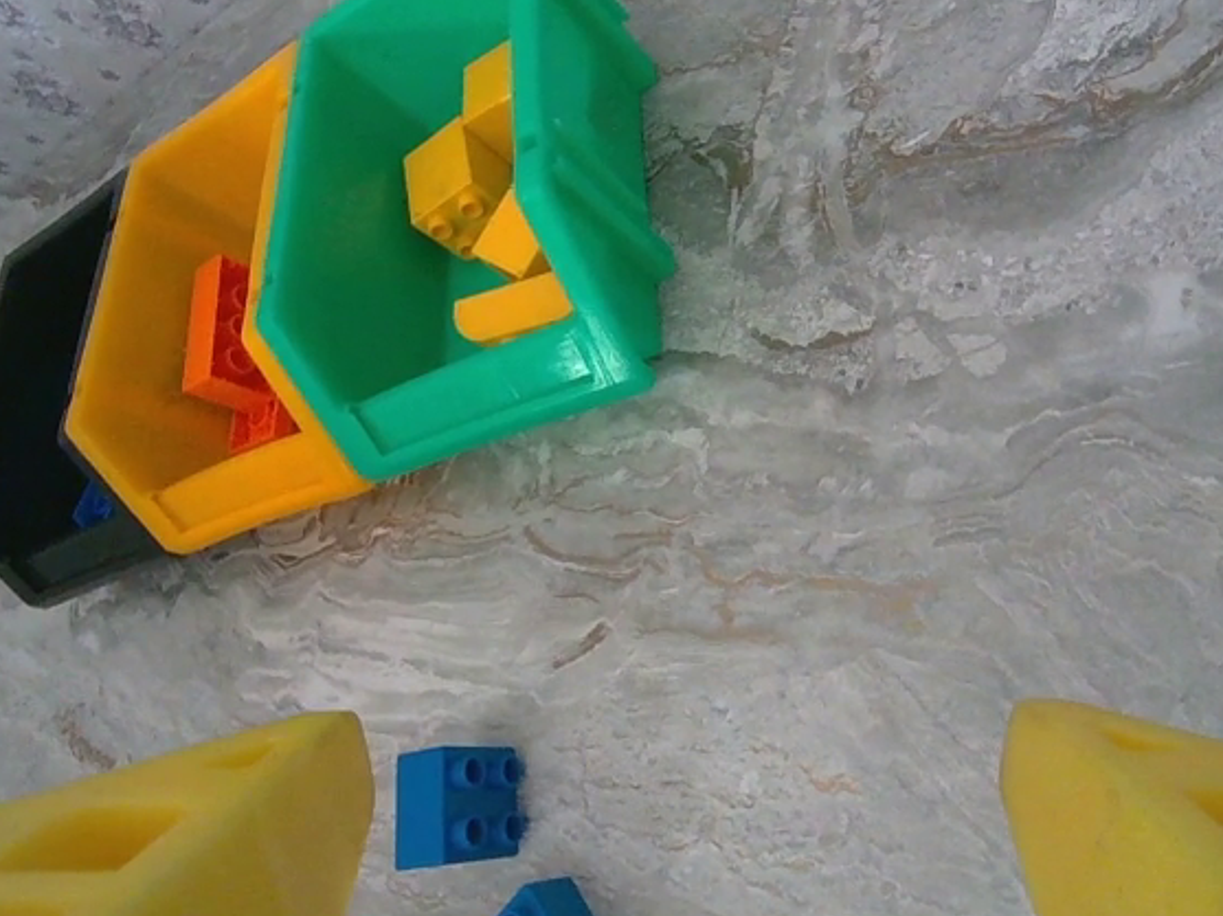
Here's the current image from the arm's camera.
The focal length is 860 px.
Q1. Quick one: the blue brick at (459, 802) narrower than 2.1 centimetres?
(A) No (B) Yes
A1. A

Q2. Looking through the camera, how would the blue brick at (459, 802) have to move, left/right, up/down and forward/back, to end up at the green bin at (501, 389)?
(A) right 0.8 centimetres, up 12.1 centimetres and forward 2.2 centimetres (B) right 0.8 centimetres, down 12.1 centimetres and forward 2.2 centimetres
A2. A

